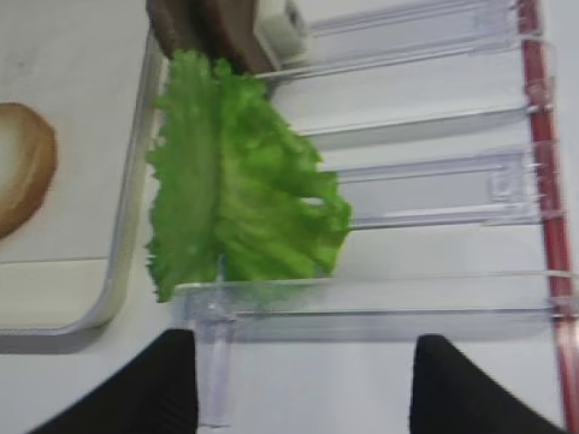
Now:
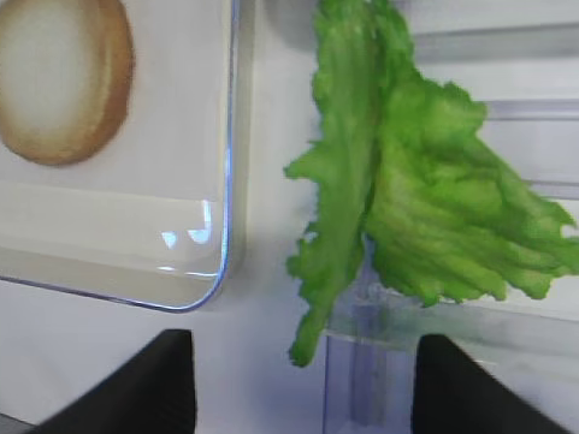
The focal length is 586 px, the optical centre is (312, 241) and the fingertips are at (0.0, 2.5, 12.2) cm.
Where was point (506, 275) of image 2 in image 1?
[310, 253]
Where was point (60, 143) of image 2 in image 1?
out of view
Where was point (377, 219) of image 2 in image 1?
[222, 217]
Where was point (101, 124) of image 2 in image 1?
[21, 203]
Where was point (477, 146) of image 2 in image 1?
[267, 110]
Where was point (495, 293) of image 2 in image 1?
[306, 275]
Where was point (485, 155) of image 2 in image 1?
[271, 116]
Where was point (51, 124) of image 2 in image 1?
out of view
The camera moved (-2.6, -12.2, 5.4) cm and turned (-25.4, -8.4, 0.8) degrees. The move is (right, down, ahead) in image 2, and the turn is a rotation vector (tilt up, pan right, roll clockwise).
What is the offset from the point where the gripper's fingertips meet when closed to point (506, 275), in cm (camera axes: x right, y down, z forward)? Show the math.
Same point in image 1: (310, 253)
Lens distortion: small
Corrected for the turn = (310, 253) rotated by (25.4, 8.4, -0.8) degrees = (400, -25)
Disparity in y = -25 - 275 = -300 px
Pixels from centre = -25 - 241 = -266 px
Depth = (focal length * move down - pixels from centre * move ahead) / disparity = (586 * (-12.2) - (-266) * 5.4) / (-300) = (-7149.2 - (-1436.4)) / (-300) = -5712.8 / (-300) = 19.0 cm
Right of the camera = (x - centre x) * depth / focal length = (506 - 312) * 19.0 / 586 = 6.3 cm
Down from the camera = (y - centre y) * depth / focal length = (275 - 241) * 19.0 / 586 = 1.1 cm
Offset = (right, down, depth) - fingertips = (6.3, 1.1, 19.0) - (0.0, 2.5, 12.2) = (6.3, -1.4, 6.8) cm
Between the fingers? no
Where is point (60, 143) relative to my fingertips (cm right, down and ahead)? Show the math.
Same point in image 1: out of view, so can't triangulate
Estimated depth ≈ 29.5 cm
Right of the camera = (x - centre x) * depth / focal length = (60 - 312) * 29.5 / 586 = -12.7 cm
Down from the camera = (y - centre y) * depth / focal length = (143 - 241) * 29.5 / 586 = -4.9 cm
Offset = (right, down, depth) - fingertips = (-12.7, -4.9, 29.5) - (0.0, 2.5, 12.2) = (-12.7, -7.4, 17.3) cm
Between the fingers? no
